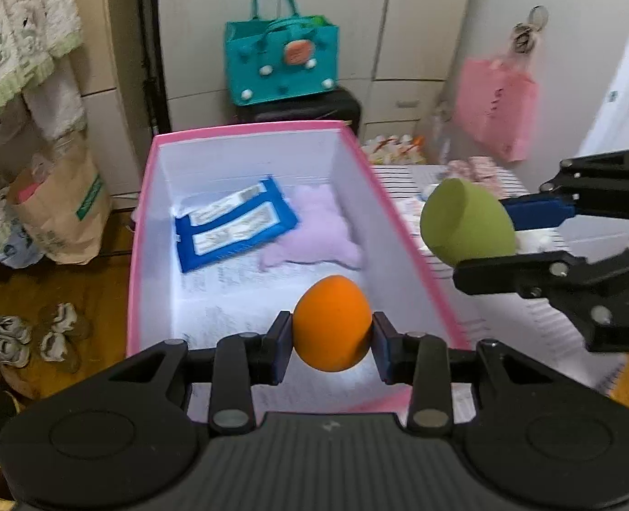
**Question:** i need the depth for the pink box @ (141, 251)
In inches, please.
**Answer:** 8.8 inches

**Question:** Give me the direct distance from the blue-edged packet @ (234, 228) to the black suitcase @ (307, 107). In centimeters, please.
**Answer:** 62.0 centimeters

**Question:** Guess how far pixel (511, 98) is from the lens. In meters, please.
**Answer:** 0.799 meters

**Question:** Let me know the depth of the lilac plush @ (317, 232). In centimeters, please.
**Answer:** 33.6 centimeters

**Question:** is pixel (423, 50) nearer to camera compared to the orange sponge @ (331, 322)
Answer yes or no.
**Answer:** no

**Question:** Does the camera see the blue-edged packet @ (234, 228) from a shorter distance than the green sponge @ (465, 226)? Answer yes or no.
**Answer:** no

